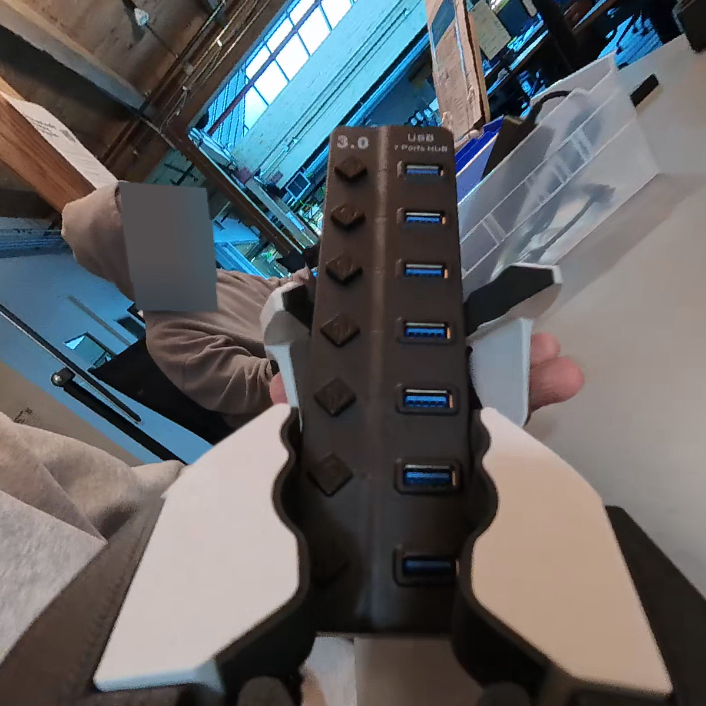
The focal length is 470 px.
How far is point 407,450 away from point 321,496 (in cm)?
2.5

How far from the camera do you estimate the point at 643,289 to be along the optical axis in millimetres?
305

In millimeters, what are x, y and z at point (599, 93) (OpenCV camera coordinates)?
(196, -197, 403)

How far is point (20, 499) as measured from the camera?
0.289 metres

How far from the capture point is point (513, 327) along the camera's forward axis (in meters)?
0.181

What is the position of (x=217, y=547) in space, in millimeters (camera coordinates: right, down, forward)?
(-23, 34, 79)

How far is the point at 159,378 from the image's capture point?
50.17 inches

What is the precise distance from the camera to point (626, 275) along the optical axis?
33.6cm

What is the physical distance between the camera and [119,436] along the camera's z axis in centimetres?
399.6

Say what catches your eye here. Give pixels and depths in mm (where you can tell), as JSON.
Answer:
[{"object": "black USB hub", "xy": [385, 337], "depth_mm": 139}, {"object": "clear plastic box", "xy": [587, 166]}]

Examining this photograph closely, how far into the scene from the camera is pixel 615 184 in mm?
428

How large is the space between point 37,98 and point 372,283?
5.881 m

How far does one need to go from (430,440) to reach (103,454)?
13.63 inches

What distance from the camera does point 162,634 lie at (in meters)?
0.063
